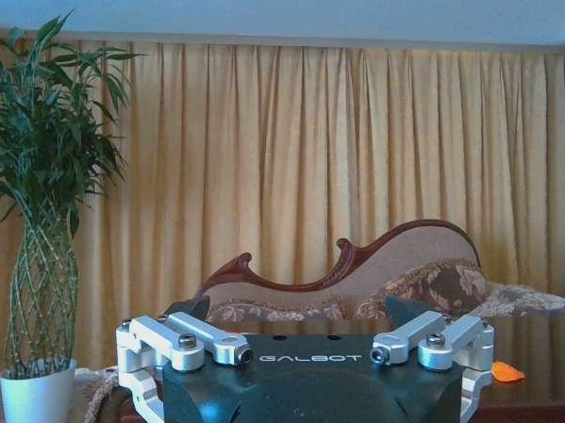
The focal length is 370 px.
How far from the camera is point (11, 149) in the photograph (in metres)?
1.747

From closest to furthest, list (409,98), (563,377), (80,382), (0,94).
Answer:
(563,377)
(0,94)
(80,382)
(409,98)

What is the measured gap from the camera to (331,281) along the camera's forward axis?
209.5 centimetres

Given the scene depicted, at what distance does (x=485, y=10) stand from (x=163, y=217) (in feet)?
7.698

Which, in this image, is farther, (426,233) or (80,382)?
(80,382)

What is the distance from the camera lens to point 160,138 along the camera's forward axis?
8.505ft

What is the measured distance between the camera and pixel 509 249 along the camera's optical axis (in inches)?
106.69

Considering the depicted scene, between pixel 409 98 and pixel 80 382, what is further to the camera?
pixel 409 98

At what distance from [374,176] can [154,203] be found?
158.1 cm

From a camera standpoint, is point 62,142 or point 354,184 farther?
point 354,184

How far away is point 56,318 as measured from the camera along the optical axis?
1953mm

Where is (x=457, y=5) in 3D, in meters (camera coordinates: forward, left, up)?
(2.059, -0.969, 1.141)

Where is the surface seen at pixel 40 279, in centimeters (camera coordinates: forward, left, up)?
(186.5, 123.5, -34.6)

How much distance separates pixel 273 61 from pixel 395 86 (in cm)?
92.7

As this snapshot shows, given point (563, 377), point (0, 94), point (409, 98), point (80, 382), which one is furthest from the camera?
point (409, 98)

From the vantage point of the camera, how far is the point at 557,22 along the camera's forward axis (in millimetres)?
2236

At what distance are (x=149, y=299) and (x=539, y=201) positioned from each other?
2958 mm

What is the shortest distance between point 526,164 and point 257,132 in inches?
81.26

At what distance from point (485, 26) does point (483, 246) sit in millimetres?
1493

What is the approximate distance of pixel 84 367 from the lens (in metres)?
2.485

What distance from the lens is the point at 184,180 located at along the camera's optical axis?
2.598m

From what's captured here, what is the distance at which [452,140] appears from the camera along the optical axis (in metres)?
2.773

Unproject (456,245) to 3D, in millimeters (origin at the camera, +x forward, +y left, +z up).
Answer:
(2121, -993, -195)
